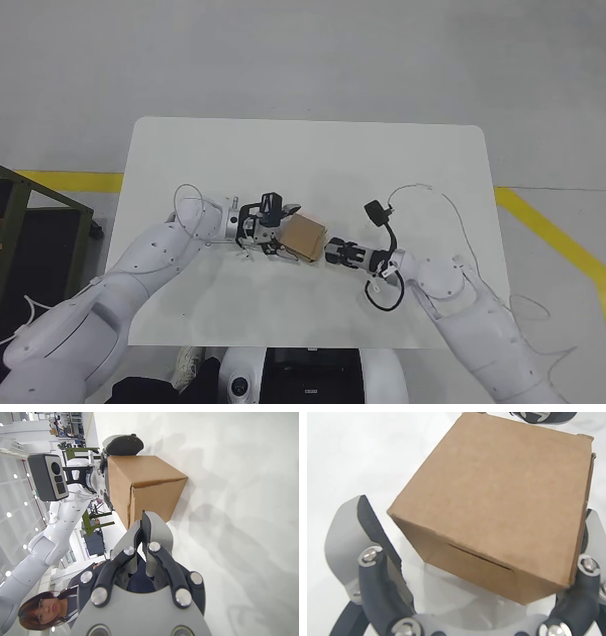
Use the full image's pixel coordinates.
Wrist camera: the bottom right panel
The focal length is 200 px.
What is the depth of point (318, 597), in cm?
13.8
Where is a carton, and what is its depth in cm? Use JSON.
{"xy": [499, 495], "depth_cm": 9.4}
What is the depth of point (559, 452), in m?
0.110
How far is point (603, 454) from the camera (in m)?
0.230
